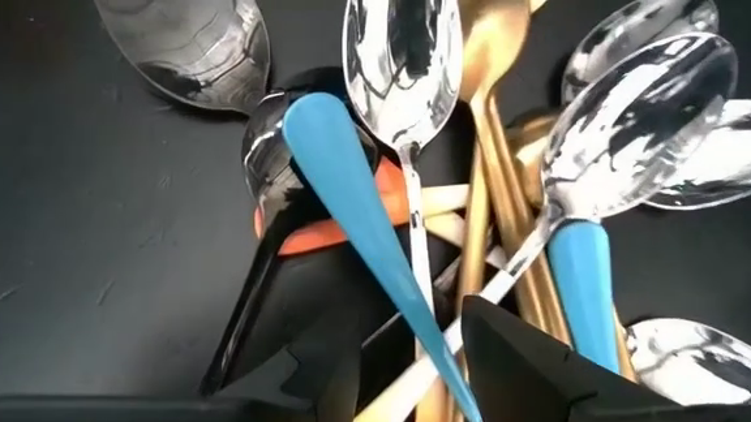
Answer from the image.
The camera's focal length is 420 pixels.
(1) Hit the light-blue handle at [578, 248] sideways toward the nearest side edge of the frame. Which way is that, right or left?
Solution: Right
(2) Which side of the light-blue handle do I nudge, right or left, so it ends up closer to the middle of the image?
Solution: Right
